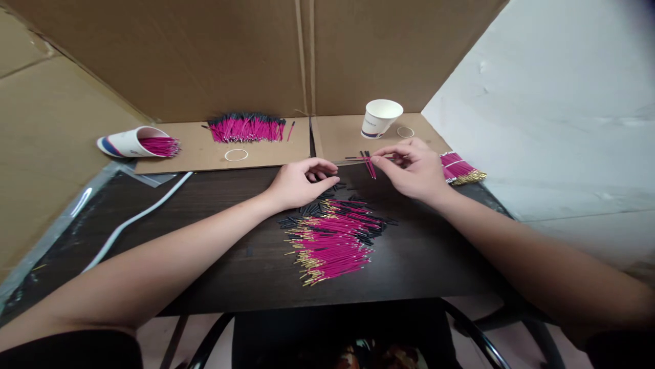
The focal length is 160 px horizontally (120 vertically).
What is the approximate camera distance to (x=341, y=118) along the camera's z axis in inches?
17.04

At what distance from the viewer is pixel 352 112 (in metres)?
0.43

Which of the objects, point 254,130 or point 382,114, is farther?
point 254,130

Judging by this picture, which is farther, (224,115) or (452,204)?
(224,115)

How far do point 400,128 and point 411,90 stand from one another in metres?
0.11

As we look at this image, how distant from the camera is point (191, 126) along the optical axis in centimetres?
39.9

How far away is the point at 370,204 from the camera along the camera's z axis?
31.0 cm

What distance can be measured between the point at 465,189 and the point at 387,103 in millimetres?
284

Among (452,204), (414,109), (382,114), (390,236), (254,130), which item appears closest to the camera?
(452,204)

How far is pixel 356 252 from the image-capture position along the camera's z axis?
10.08 inches

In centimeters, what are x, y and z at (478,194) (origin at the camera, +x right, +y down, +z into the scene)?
(31.7, 2.3, 32.8)

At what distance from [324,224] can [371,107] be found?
315mm

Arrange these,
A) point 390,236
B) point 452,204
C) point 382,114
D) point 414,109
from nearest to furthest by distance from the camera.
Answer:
point 452,204
point 390,236
point 382,114
point 414,109

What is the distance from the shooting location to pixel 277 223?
0.28 metres

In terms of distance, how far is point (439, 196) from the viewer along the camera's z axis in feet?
0.77

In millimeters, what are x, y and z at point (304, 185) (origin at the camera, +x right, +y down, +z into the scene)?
(-28, -1, 262)

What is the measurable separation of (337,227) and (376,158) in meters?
0.17

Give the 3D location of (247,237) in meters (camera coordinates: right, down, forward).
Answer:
(-0.124, 0.114, 0.273)

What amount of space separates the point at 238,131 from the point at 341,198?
11.89 inches

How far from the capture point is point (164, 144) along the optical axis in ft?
1.11

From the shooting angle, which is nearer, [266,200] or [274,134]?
[266,200]

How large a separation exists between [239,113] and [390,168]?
1.249ft

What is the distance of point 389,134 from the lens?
0.41m
